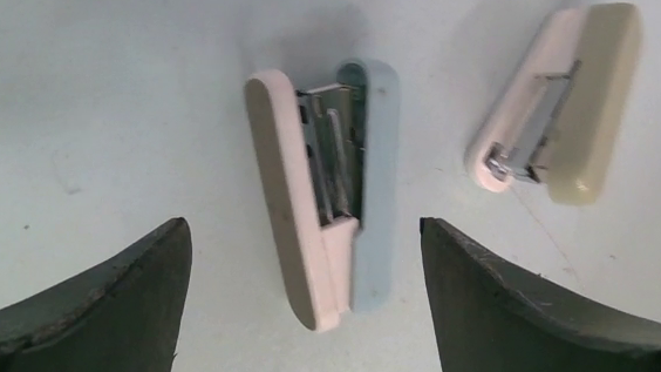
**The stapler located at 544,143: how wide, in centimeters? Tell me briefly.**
Looks like 5.2 cm.

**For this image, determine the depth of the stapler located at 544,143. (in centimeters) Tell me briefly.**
Depth: 22.2 cm.

